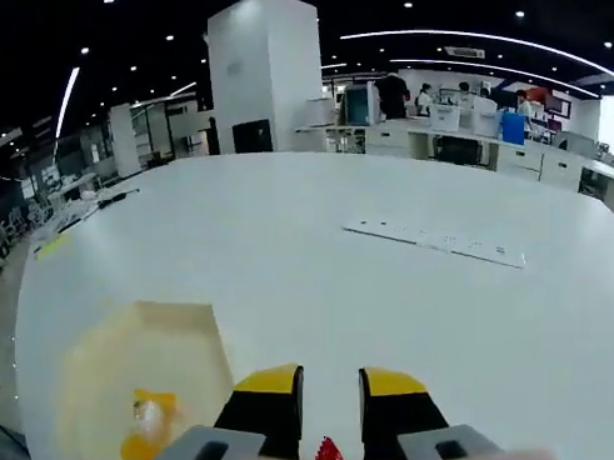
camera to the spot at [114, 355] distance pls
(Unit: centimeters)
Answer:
21.1
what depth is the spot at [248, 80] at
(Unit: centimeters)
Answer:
267.5
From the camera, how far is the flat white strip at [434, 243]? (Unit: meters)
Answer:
0.360
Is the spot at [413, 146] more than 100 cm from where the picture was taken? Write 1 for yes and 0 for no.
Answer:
1
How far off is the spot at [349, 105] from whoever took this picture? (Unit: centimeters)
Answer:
231.6
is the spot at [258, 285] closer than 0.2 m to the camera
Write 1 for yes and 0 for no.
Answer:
0
